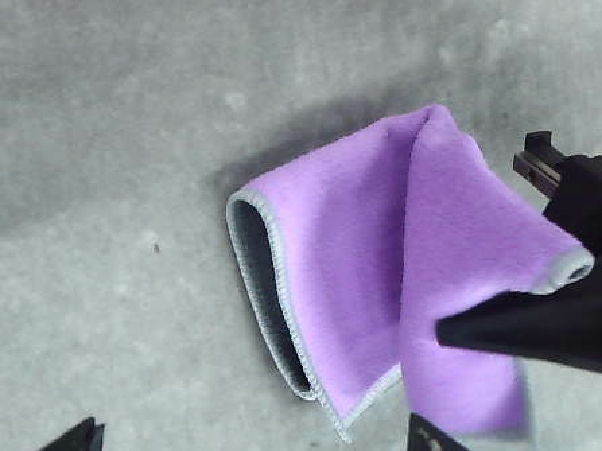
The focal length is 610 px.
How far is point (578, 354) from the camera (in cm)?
18.4
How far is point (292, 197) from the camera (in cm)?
24.5
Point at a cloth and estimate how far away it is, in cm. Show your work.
Pixel: (381, 233)
Endpoints: (353, 134), (488, 429)
Size in pixels = sqrt((488 - 353)**2 + (429 - 134)**2) = 324 px
Actual size ~ 13.8 cm
Depth = focal length * actual size / size in pixels = 610 * 13.8 / 324 = 26.0 cm
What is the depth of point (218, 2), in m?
0.249
